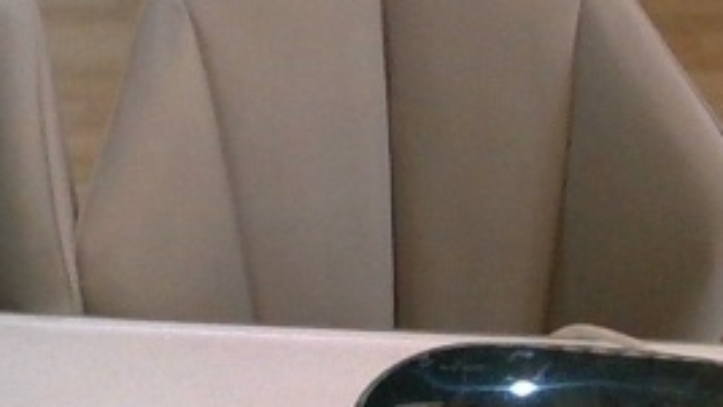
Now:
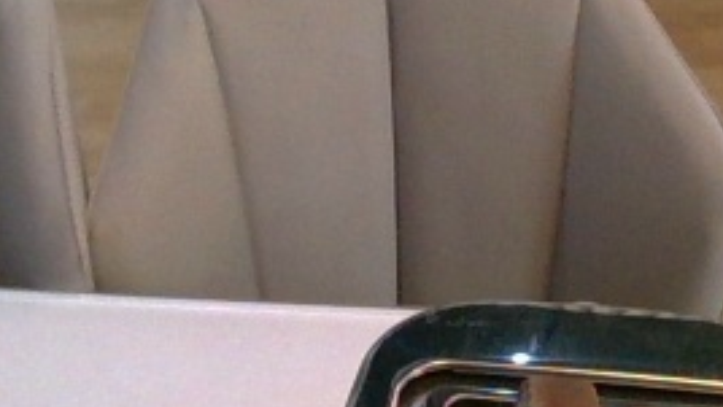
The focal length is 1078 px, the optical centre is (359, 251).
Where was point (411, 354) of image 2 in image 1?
[404, 402]
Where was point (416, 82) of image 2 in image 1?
[412, 95]
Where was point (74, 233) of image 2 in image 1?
[61, 252]
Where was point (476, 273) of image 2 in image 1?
[474, 289]
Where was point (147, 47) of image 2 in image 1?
[136, 61]
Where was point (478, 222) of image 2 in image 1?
[476, 237]
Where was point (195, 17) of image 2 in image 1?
[186, 30]
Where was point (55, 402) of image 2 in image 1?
out of view
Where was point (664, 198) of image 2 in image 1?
[666, 213]
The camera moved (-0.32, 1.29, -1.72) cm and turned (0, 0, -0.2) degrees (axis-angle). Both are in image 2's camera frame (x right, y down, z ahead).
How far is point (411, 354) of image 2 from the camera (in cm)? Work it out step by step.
In image 1: (404, 402)
Lens distortion: small
With the camera's turn undone = (404, 402) rotated by (0, 0, 0.2) degrees = (403, 402)
Shift in y = 402 - 354 = 48 px
Pixels from centre = 402 - 251 = 151 px
Depth = (focal length * move down - pixels from centre * move ahead) / shift = (1078 * 1.29 - 151 * (-1.72)) / 48 = (1390.62 - (-259.72)) / 48 = 1650.34 / 48 = 34.4 cm
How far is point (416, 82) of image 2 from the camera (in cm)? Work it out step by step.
In image 1: (412, 95)
Lens distortion: small
With the camera's turn undone = (412, 95) rotated by (0, 0, 0.2) degrees = (413, 95)
Shift in y = 95 - 82 = 13 px
Pixels from centre = 95 - 251 = -156 px
Depth = (focal length * move down - pixels from centre * move ahead) / shift = (1078 * 1.29 - (-156) * (-1.72)) / 13 = (1390.62 - 268.32) / 13 = 1122.3 / 13 = 86.3 cm
